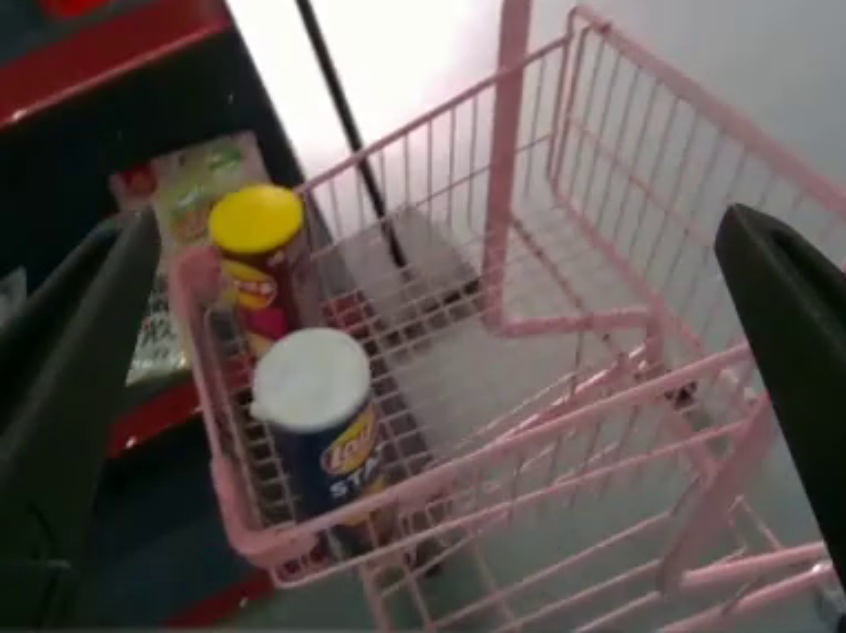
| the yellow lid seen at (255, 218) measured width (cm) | 7.0 |
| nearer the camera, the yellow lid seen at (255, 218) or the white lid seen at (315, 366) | white lid |
